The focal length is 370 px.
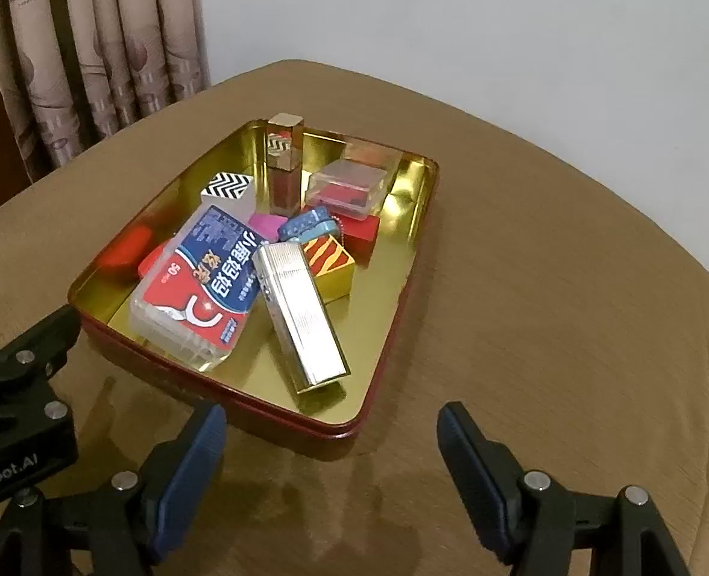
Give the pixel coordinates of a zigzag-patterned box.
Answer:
[228,190]

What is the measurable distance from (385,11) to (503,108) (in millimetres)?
223

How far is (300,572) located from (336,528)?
0.03 metres

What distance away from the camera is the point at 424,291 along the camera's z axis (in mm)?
258

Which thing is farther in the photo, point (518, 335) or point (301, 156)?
point (301, 156)

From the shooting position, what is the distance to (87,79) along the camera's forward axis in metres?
0.52

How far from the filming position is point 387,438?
189 millimetres

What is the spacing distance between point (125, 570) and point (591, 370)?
0.29 metres

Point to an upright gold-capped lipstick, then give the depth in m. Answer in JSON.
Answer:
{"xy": [283, 160], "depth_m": 0.281}

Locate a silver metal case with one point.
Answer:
(304,323)

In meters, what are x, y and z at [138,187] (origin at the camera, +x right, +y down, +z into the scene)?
(-0.211, -0.103, 0.308)

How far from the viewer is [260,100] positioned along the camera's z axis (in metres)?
0.44

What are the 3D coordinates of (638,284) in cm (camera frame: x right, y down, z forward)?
(29.5, -0.8, 29.9)

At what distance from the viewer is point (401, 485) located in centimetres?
17.4

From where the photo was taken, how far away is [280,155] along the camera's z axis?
27.9cm

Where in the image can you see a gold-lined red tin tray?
(400,299)

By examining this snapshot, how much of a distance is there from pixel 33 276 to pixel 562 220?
513 millimetres

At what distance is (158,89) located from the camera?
65.6 centimetres

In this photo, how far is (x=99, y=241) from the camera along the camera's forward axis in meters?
0.26

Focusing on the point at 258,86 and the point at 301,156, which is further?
the point at 258,86
